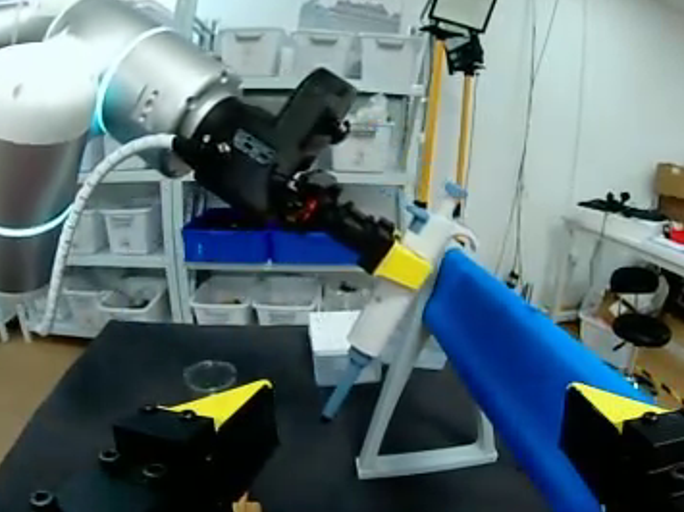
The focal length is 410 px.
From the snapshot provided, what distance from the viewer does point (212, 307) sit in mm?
1921

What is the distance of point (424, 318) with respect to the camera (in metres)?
0.345

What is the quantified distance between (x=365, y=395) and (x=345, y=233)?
37.1 cm

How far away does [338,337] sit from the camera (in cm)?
60.6

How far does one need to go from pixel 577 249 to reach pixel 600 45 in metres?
1.545

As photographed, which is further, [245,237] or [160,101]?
[245,237]

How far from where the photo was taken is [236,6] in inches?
79.45

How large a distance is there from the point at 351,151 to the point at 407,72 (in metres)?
0.449

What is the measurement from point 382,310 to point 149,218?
188.1 cm

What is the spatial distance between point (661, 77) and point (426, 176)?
246.6 centimetres

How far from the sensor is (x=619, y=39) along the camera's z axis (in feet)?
7.176

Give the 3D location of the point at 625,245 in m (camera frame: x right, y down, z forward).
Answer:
(1.418, -0.048, 1.695)

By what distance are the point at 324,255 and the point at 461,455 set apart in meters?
1.464

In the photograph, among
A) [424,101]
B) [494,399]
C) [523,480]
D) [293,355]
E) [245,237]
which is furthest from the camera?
[245,237]

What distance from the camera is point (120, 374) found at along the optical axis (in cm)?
58.0

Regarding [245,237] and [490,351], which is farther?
[245,237]

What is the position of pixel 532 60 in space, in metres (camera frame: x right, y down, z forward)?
(1.194, -1.292, 2.218)

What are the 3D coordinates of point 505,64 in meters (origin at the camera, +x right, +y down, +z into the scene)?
(0.993, -1.227, 2.219)

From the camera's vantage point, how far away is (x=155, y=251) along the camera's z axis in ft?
6.381

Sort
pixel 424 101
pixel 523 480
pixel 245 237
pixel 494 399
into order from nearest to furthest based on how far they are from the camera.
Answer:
pixel 494 399, pixel 523 480, pixel 424 101, pixel 245 237

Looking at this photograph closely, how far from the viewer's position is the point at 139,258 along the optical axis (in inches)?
73.37

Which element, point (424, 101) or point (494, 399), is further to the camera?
point (424, 101)

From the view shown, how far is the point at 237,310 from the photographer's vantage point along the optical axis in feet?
6.365
